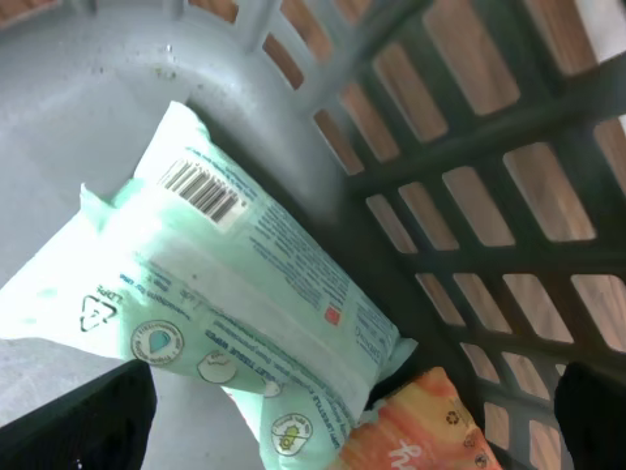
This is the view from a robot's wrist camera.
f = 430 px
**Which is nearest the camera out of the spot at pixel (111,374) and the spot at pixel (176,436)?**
the spot at pixel (111,374)

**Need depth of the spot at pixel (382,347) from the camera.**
approximately 15.6 cm

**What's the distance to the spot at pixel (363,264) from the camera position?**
approximately 16.2 cm

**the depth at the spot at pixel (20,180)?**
approximately 13.7 cm

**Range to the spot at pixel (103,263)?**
approximately 10.9 cm

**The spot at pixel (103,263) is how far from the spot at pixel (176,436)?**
approximately 7.6 cm

